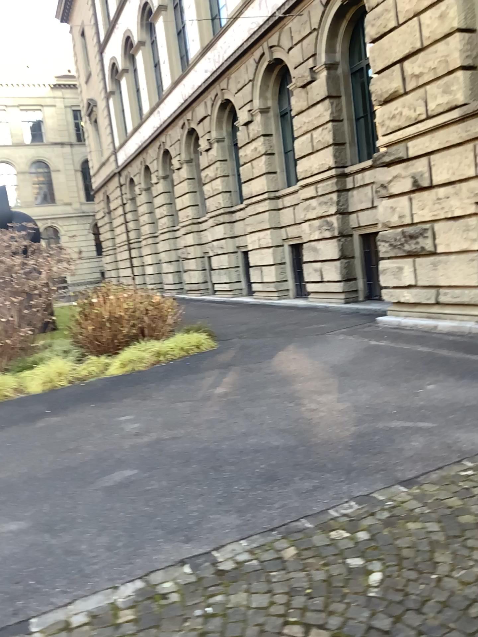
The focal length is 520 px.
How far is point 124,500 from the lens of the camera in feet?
12.0

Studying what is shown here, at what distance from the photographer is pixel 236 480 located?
3746 mm

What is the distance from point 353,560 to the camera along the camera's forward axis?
262cm

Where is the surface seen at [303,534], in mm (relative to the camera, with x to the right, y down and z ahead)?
(367, 1246, 2920)

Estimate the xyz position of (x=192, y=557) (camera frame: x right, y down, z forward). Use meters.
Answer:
(-0.25, 1.33, 2.82)

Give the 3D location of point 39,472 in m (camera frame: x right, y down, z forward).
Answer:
(-1.67, 1.36, 4.43)

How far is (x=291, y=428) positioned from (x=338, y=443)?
1.92ft

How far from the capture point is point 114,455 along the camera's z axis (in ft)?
15.1

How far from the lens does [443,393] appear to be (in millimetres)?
4992

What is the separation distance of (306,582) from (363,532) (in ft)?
1.71

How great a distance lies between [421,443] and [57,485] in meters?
2.82

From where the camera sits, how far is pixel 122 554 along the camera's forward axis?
115 inches

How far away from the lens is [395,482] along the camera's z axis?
11.1 feet

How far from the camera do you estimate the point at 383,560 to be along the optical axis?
2.59m

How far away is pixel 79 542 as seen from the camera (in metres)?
3.10
